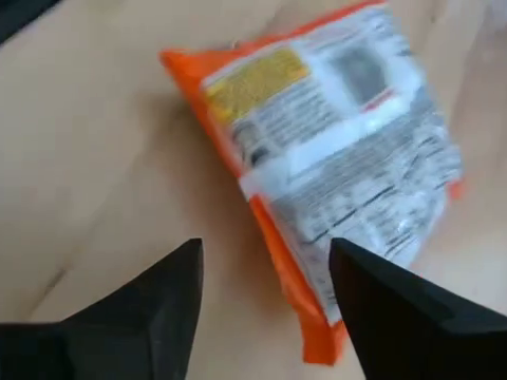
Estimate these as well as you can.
> What distance is the packet @ (310, 99) from the robot's fingertips?
a: 5 cm b: 3 cm
a
